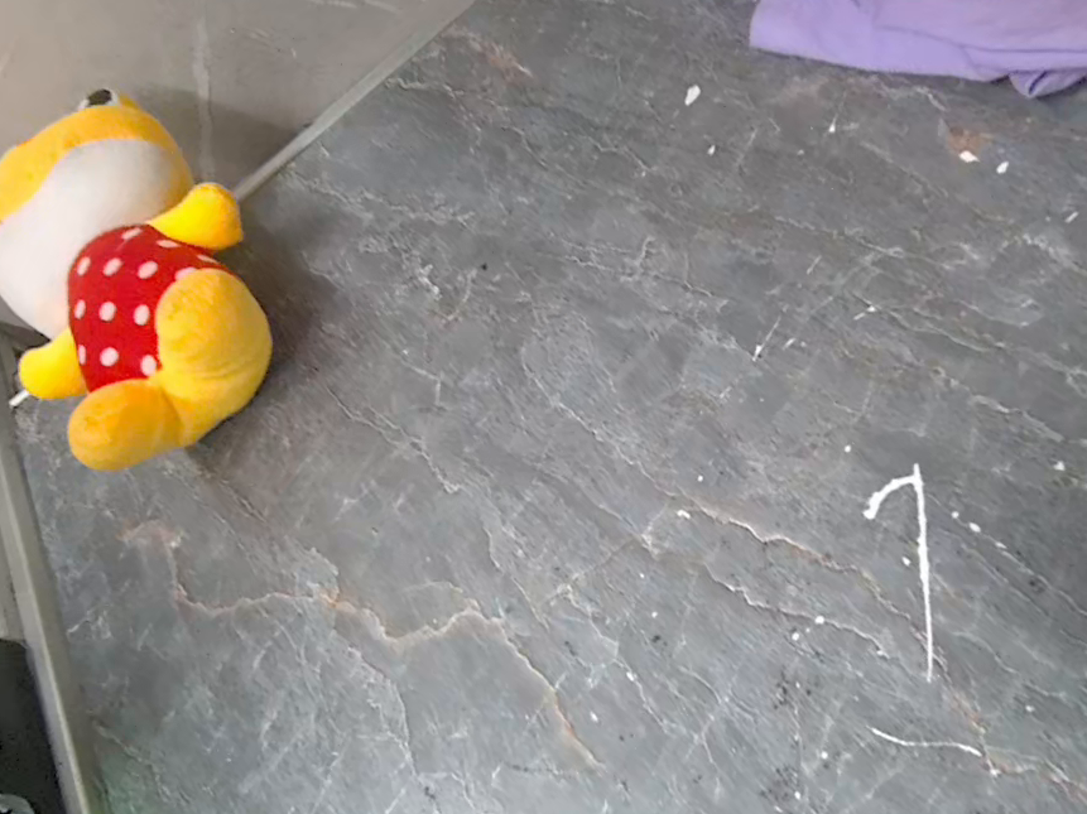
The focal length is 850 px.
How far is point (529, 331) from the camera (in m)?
0.374
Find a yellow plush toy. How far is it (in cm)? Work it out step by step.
Pixel: (99, 224)
Edges: (67, 116), (181, 445)
Apparent span = √((181 - 67)² + (445 - 116)²) = 348 px
Physical span ≈ 15.6 cm
Distance = focal length × physical span / apparent span = 850 × 15.6 / 348 = 38.1 cm
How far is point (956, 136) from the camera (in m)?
0.346
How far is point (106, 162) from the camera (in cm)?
39.1
